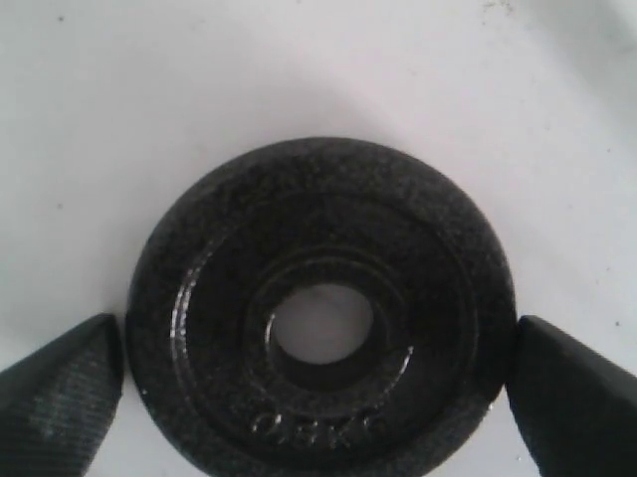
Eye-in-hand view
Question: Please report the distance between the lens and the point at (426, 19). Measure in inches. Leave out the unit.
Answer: 4.3

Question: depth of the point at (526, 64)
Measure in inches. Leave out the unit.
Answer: 4.5

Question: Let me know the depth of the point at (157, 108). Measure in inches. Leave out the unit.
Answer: 4.3

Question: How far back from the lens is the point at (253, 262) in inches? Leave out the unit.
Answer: 4.2

